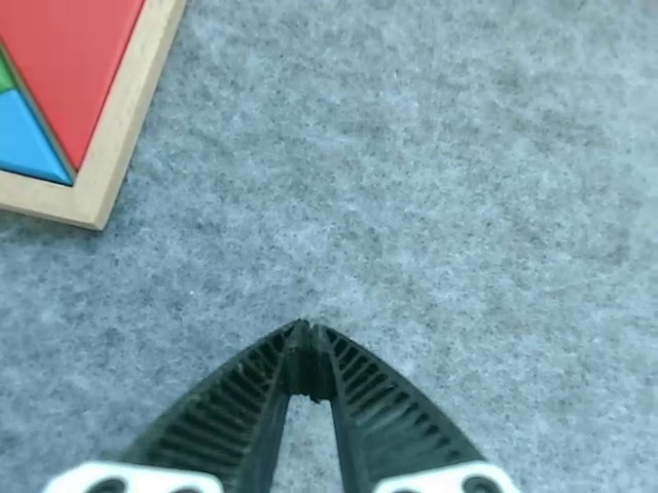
**How much distance separates the camera from the spot at pixel (245, 122)? Answer in a sentence.**
It's 0.159 metres away.

**Range to the spot at pixel (590, 223)? Answer in a sentence.**
It's 0.164 metres away.

**Can you tell how far the spot at pixel (254, 440) is from the camera? Answer in a sentence.**
The depth is 0.084 metres.

